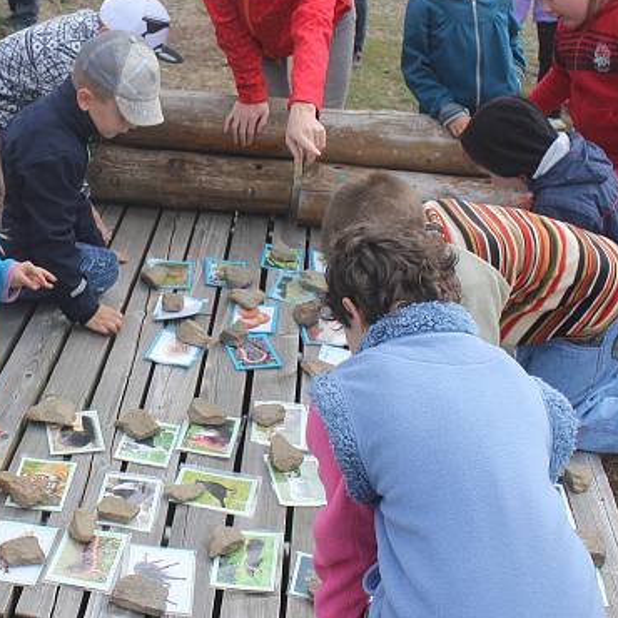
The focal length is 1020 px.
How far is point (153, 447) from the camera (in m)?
3.02
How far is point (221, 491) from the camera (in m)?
2.86
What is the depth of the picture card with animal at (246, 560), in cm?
258.8
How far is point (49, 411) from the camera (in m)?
3.10
